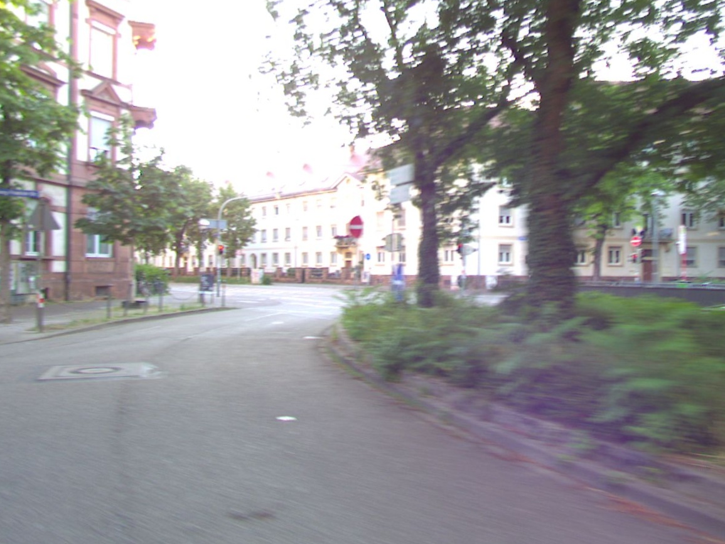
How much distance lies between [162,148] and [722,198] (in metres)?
39.7

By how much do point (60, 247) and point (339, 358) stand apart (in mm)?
18543

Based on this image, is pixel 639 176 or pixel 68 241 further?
pixel 68 241

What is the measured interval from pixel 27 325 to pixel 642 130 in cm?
1514

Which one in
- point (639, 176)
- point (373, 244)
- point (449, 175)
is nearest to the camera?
point (639, 176)

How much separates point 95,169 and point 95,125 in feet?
5.88

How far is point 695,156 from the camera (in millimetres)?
8824

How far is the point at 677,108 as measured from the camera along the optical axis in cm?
867

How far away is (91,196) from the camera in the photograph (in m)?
21.5

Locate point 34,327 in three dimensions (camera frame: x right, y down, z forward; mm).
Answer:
(-7611, 1244, 15136)

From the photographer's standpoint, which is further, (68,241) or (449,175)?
(68,241)

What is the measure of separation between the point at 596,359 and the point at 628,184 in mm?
6716

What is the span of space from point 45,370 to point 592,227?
145ft

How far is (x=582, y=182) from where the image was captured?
8.77 m

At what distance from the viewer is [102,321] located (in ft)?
56.6

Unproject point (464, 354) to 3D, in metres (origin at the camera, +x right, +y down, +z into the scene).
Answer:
(1.13, 0.87, 6.82)

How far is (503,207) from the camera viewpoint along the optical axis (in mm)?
10784

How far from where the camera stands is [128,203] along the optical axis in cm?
2371

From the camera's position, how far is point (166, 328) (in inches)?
674

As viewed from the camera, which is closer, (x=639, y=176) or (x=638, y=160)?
(x=638, y=160)

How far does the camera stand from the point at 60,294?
24768 mm

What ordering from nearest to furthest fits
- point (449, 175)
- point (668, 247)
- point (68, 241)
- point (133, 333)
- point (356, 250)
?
1. point (449, 175)
2. point (133, 333)
3. point (68, 241)
4. point (668, 247)
5. point (356, 250)

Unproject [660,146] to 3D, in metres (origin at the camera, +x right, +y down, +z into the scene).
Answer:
(3.89, -1.60, 7.92)
